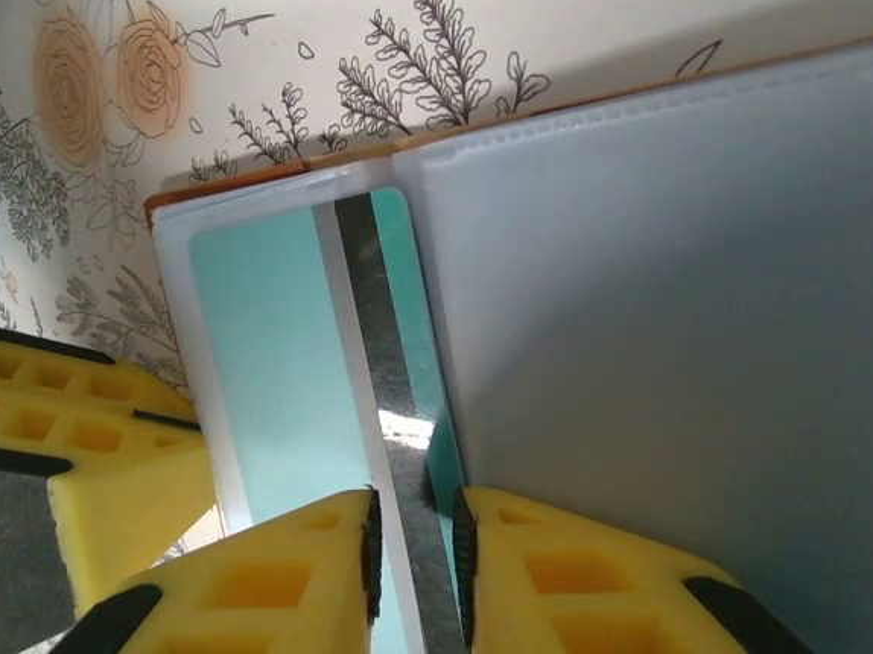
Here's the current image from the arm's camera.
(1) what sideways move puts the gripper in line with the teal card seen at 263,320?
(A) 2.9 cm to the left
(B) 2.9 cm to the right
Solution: (A)
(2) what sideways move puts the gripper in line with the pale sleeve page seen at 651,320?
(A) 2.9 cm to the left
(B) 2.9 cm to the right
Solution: (B)
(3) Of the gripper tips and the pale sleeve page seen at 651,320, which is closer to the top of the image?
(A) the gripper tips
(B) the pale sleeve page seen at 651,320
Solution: (B)
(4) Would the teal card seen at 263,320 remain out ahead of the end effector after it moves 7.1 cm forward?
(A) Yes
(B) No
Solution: (B)
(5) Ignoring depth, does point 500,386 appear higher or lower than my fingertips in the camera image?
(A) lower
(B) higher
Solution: (B)
